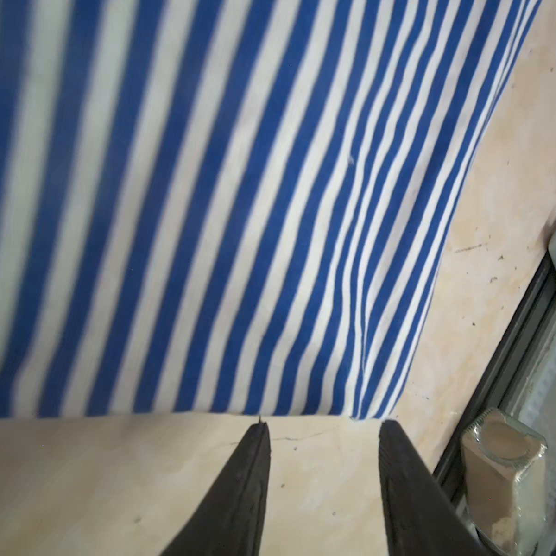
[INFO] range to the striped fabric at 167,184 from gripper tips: 8.1 cm
